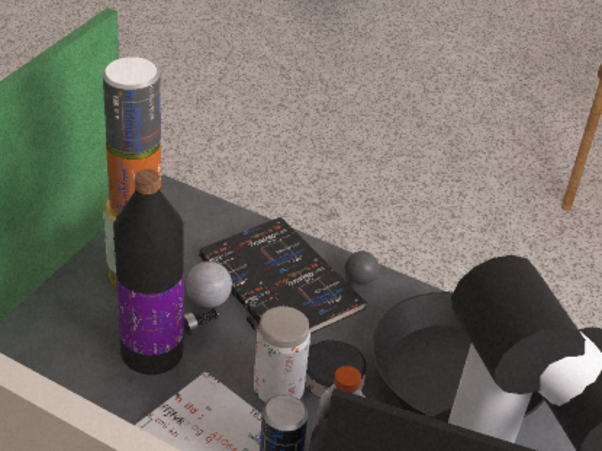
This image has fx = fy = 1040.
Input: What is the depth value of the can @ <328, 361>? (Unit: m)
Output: 1.41 m
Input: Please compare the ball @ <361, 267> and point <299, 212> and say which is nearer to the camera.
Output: the ball @ <361, 267>
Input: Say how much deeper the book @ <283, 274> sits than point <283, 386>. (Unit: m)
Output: 0.20 m
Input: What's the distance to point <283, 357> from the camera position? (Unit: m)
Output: 1.32 m
